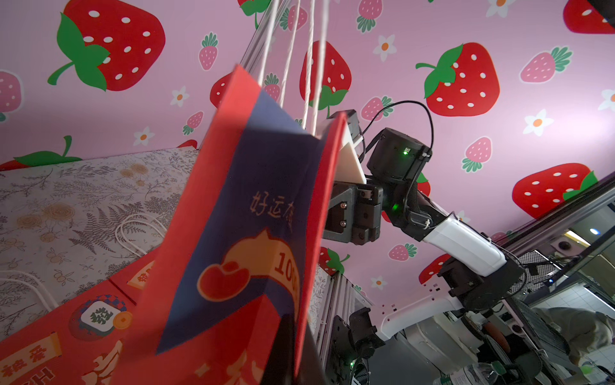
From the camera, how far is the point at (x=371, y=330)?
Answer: 51.8 cm
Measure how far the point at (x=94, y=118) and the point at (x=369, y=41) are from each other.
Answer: 70.2 cm
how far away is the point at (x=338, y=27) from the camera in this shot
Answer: 62.3 cm
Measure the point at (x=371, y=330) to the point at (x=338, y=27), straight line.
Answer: 77.2 cm
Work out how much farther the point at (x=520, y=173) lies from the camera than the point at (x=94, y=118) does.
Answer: 12.9 cm
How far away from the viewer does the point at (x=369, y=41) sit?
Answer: 60.8 cm
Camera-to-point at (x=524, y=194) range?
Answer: 59.6 cm
